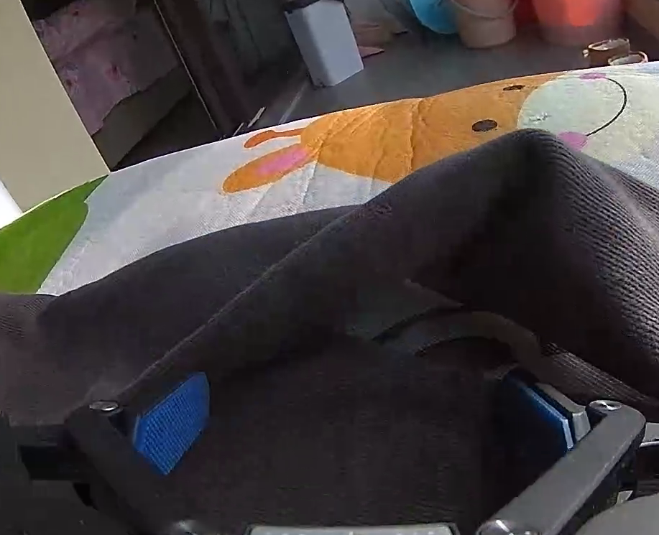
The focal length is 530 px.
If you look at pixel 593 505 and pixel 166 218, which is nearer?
pixel 593 505

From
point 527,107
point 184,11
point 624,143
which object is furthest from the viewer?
point 184,11

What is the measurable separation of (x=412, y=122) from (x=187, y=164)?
0.581 ft

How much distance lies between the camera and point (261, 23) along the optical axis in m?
2.354

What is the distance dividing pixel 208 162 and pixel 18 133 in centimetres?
76.7

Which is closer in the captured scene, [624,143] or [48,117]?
[624,143]

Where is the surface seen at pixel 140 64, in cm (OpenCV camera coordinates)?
(-83.8, -88.1, 214.8)

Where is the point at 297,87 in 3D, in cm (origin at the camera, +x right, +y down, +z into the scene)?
(-13.4, -73.9, 212.9)

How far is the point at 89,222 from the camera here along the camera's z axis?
1.272 ft

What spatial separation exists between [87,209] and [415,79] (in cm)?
161.5

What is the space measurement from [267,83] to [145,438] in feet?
7.208

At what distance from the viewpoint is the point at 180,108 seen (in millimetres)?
2285

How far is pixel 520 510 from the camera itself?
0.207 feet

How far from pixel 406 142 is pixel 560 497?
26.8 cm

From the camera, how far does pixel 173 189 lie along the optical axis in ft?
1.233

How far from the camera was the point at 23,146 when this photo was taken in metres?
0.926

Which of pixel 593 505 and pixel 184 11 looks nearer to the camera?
pixel 593 505

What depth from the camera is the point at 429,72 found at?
181.9cm

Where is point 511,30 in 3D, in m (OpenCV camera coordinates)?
(0.684, -0.897, 1.818)

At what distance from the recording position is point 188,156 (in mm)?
414

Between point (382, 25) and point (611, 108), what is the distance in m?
2.255

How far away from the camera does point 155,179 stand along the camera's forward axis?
403mm

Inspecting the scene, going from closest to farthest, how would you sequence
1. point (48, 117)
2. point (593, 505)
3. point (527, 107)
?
point (593, 505), point (527, 107), point (48, 117)
